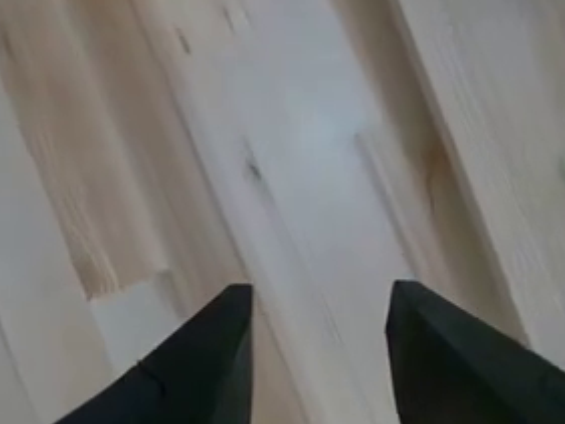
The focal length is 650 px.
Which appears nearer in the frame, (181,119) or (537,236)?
(537,236)

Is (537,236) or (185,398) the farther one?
(537,236)

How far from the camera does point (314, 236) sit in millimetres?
336

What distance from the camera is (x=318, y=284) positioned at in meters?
0.334

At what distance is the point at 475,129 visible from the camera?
30.0cm

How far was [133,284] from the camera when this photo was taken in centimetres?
32.6

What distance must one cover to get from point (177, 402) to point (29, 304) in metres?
0.282

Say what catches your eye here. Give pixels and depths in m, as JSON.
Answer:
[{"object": "shelf", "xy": [555, 57], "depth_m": 0.306}]

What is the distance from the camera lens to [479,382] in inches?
2.89

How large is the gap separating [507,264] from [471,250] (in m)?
0.047

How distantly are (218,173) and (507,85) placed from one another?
14.6cm

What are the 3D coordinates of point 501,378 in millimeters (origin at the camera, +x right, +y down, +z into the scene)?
(24, 18, 72)

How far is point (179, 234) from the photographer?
0.330m

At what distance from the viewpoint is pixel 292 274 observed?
33.3cm

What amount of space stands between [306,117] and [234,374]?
10.51 inches

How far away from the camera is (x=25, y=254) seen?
0.322 meters

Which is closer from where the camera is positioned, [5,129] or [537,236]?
[537,236]

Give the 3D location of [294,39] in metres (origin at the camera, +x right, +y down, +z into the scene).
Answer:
(0.006, -0.092, 0.344)
